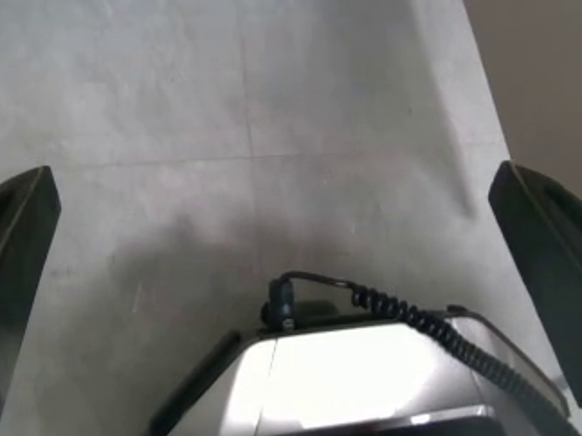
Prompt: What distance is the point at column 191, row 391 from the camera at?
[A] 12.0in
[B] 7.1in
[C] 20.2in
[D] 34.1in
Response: C

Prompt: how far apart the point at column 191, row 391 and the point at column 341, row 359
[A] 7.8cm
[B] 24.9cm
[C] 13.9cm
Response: C

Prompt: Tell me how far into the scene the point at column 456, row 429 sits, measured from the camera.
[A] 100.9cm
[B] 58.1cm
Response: B

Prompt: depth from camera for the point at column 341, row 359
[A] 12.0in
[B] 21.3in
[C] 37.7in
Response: B

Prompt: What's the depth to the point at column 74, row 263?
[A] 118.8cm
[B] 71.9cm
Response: B

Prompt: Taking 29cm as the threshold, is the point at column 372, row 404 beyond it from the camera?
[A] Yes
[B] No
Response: A

